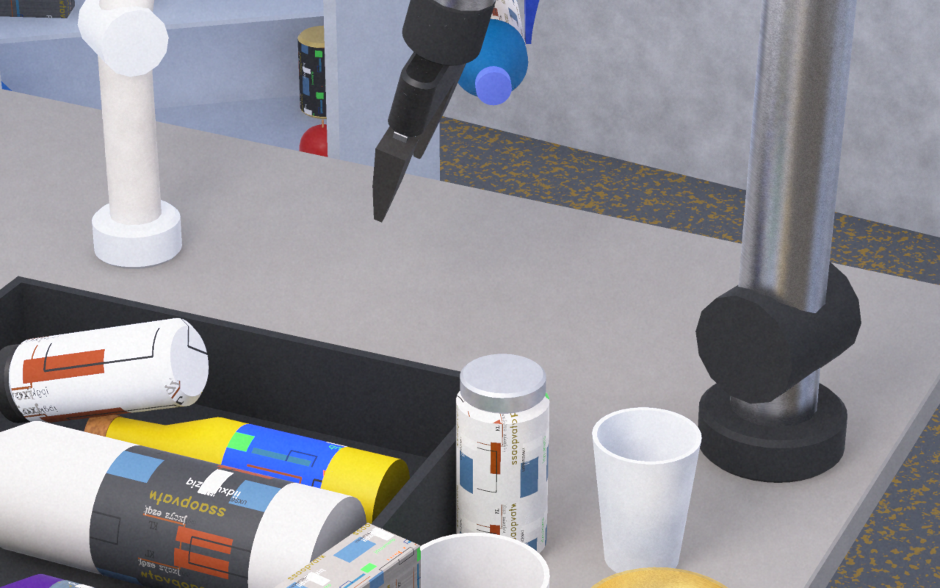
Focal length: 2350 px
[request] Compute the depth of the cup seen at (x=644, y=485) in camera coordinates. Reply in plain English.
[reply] I'd estimate 1.51 m.
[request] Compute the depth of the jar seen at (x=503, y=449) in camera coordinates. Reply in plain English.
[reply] I'd estimate 1.52 m.
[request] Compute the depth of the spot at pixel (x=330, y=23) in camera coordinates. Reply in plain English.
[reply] I'd estimate 2.51 m.
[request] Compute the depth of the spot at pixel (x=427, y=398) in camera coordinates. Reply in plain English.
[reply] I'd estimate 1.66 m.
